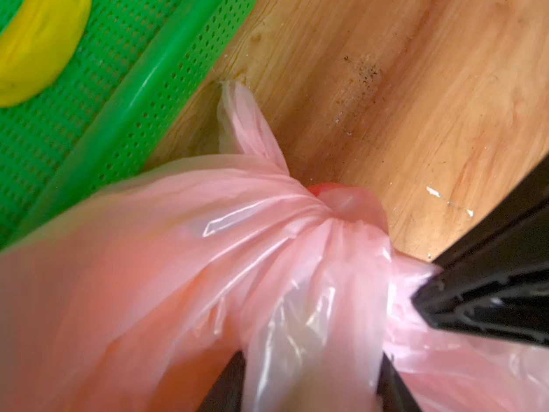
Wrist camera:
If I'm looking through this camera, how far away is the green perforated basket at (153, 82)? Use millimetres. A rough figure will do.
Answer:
171 millimetres, roughly.
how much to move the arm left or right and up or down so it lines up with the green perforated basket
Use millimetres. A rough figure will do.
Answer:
Move the gripper 89 millimetres to the left and 68 millimetres up.
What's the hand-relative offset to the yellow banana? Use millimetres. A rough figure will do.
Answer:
Go 205 millimetres to the left, 86 millimetres up and 174 millimetres forward.
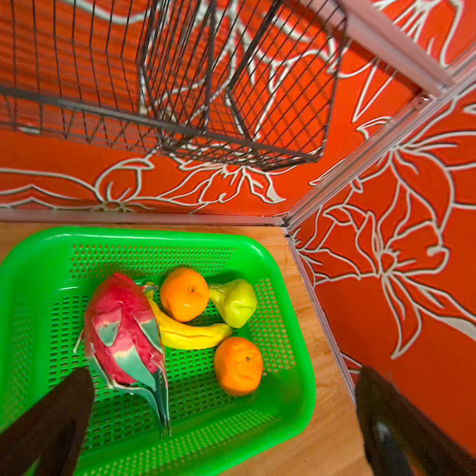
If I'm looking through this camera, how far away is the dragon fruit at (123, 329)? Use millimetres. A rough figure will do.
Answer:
300 millimetres, roughly.
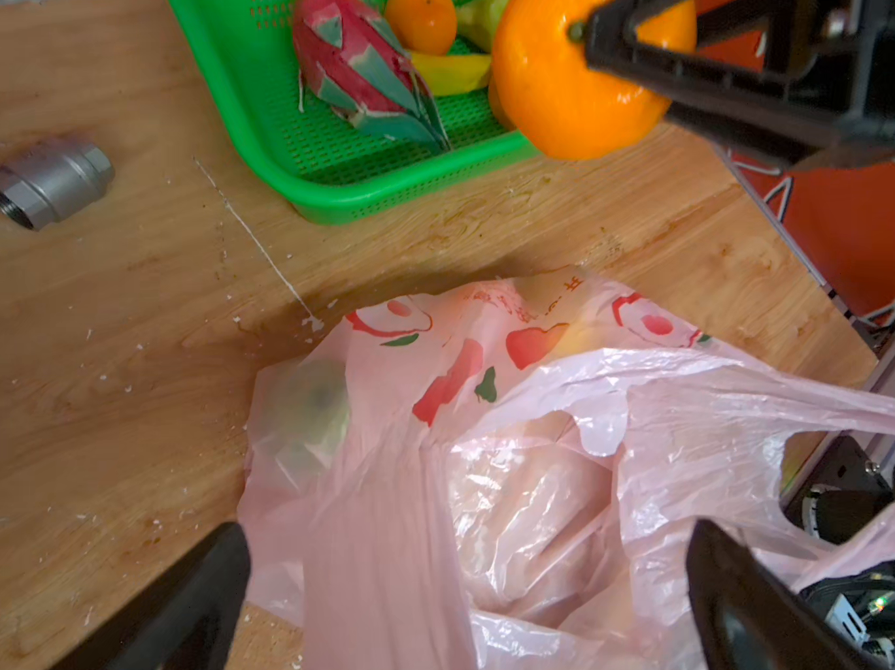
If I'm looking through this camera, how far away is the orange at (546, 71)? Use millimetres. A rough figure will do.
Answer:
164 millimetres, roughly.
